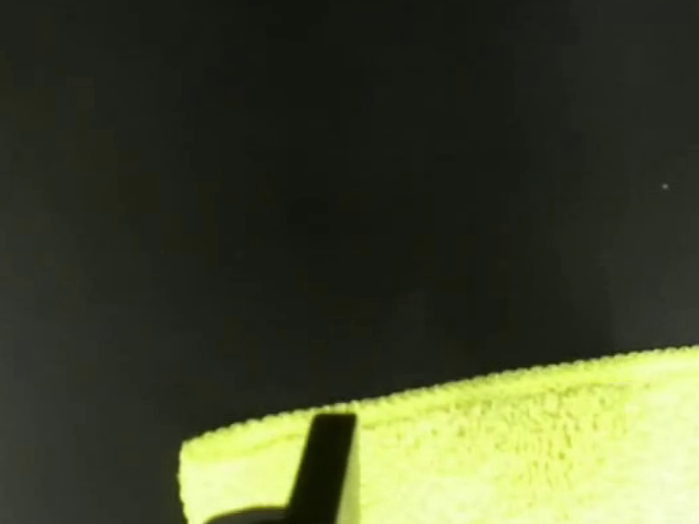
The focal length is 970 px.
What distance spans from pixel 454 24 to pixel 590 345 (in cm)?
7.3

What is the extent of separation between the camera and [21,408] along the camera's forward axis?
0.205 m

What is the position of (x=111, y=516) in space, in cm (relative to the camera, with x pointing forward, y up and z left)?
(20.6, -5.4, 5.0)

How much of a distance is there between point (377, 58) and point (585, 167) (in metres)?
0.049

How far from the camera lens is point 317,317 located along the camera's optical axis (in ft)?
0.667

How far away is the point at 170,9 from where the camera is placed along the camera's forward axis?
20.1 centimetres

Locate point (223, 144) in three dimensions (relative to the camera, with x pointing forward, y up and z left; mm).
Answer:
(202, 24, 25)

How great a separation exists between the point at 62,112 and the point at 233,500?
3.42 inches

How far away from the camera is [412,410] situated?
0.203 metres

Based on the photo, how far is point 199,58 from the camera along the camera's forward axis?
0.201m

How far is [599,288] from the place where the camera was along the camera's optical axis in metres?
0.203

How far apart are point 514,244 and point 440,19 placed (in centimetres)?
4.9

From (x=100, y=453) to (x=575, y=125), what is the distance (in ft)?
0.396

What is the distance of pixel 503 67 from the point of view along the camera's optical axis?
0.201 m

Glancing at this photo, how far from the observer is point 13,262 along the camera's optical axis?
20.3 cm

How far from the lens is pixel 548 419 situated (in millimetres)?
204

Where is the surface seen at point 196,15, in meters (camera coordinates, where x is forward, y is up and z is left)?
(0.201, 0.049, 0.030)
